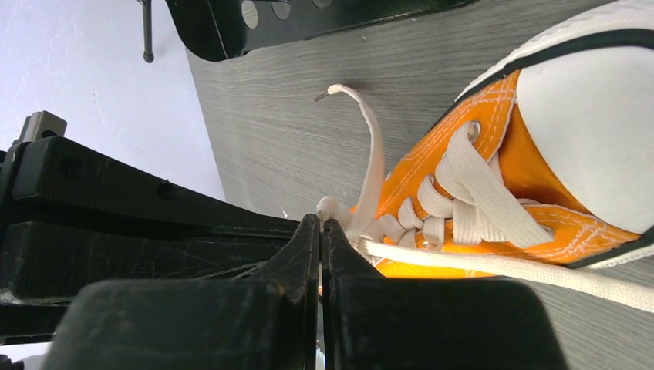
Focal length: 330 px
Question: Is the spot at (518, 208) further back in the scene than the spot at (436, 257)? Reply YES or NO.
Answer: NO

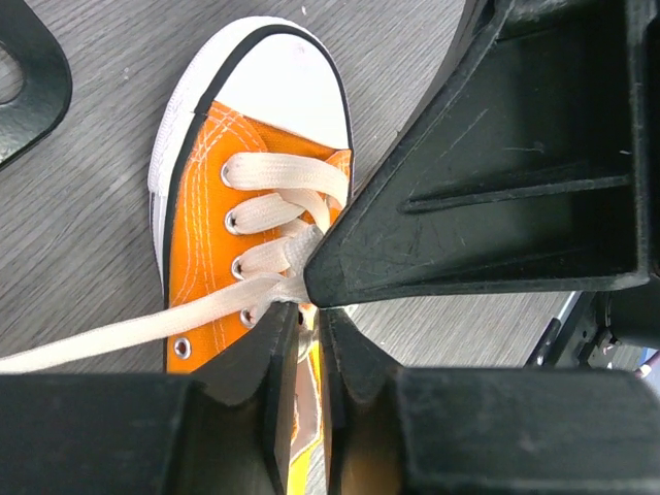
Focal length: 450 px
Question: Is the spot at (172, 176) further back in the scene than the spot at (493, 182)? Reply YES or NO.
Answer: YES

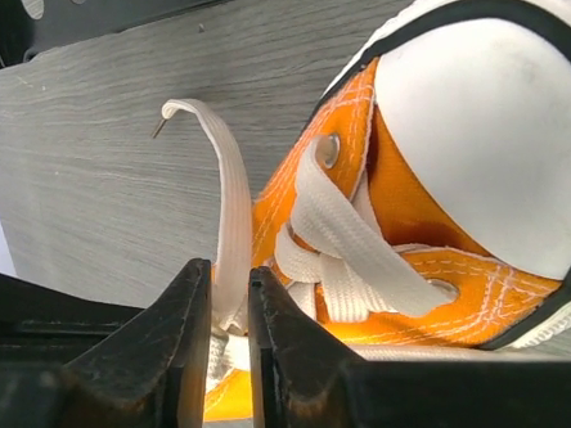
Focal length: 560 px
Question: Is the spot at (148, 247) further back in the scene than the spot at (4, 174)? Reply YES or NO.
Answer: NO

